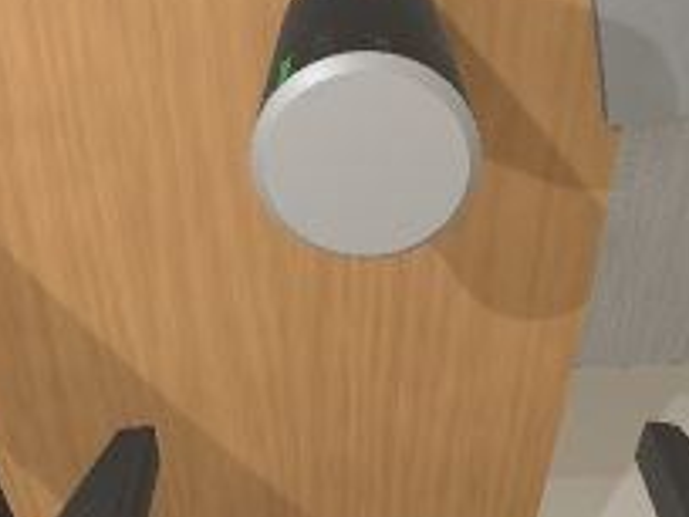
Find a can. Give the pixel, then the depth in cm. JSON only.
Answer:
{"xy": [363, 119], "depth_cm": 22.0}

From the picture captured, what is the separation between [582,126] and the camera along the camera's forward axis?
0.35 m

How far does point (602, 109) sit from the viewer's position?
1.127 ft

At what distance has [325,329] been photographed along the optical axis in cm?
41.3

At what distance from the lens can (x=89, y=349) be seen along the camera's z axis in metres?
0.42

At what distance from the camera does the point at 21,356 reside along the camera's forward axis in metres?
0.42

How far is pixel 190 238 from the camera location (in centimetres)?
38.4

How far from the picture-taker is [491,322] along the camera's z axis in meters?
0.41
